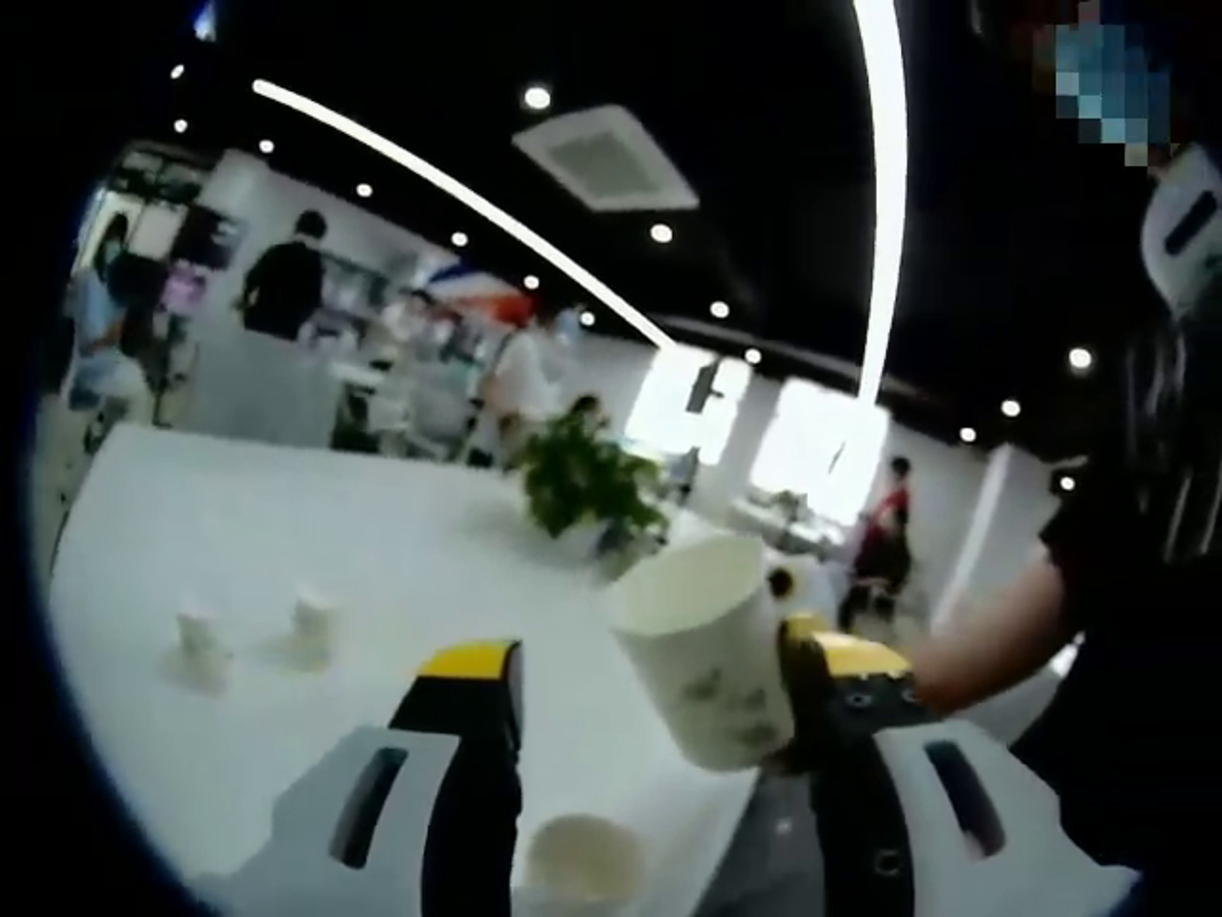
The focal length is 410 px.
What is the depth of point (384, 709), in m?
0.286
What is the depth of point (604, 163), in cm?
188.5
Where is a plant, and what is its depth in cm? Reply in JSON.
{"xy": [583, 478], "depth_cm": 81.1}
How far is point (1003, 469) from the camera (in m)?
3.678
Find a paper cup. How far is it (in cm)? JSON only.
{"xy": [694, 616], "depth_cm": 12.2}
